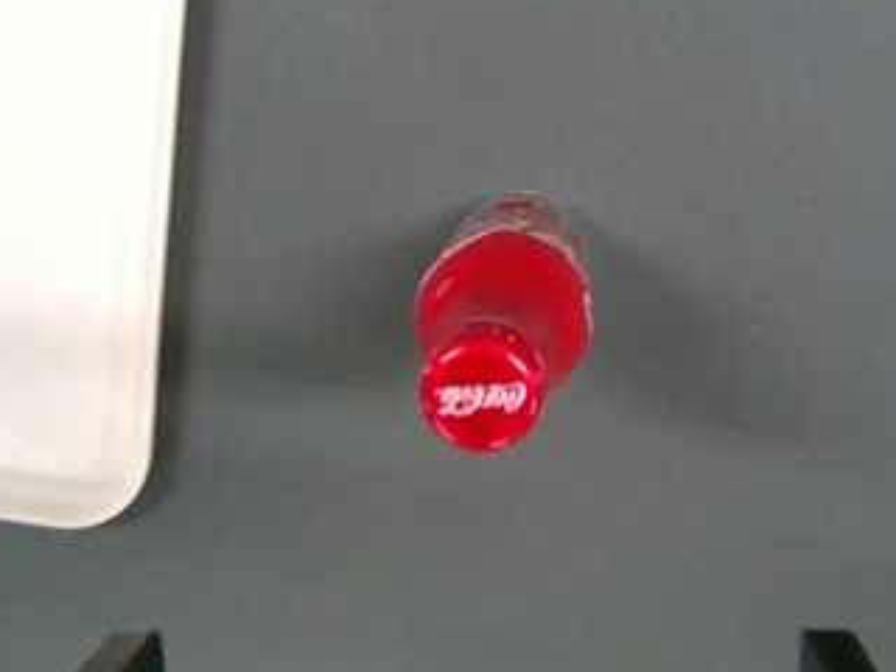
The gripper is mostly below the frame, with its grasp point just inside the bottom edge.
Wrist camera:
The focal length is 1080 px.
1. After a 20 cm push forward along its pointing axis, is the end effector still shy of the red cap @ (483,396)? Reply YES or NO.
NO
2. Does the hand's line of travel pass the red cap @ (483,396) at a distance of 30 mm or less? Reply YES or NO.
YES
